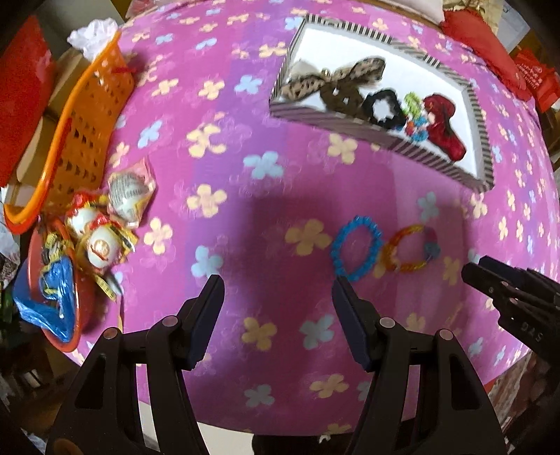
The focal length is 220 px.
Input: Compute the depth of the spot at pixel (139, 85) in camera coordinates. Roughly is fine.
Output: 25 centimeters.
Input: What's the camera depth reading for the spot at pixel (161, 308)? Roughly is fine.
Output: 22 centimeters.
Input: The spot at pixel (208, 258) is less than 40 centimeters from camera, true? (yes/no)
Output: Yes.
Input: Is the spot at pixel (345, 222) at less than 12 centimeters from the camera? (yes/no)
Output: No.
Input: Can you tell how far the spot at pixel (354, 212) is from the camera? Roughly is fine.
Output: 22 centimeters.
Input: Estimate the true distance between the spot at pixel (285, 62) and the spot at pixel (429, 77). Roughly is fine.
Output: 27 centimeters.
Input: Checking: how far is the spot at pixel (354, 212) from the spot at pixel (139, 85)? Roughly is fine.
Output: 39 centimeters.
